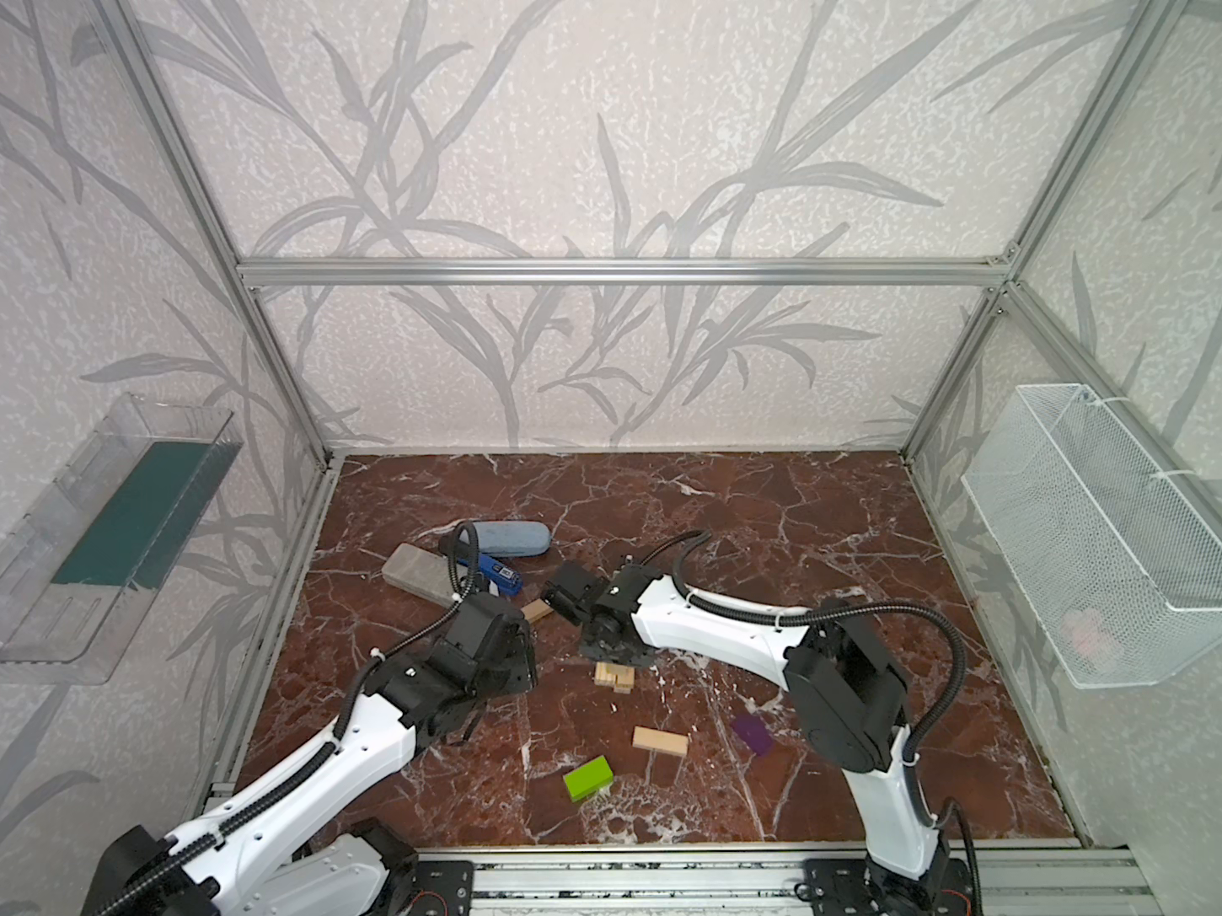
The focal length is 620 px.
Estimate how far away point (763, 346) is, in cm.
111.1
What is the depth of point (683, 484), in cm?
118.9
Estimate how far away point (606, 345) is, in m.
1.11
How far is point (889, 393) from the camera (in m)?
1.19
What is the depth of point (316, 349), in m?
1.09
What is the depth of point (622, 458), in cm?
123.2
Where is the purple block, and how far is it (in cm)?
(759, 737), 87.9 cm
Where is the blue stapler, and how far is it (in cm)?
(458, 550), 103.9 cm
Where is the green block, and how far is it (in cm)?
(592, 777), 82.6 cm
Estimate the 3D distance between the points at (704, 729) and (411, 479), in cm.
70.7
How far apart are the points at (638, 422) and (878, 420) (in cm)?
48.1
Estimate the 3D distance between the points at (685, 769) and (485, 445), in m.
0.74
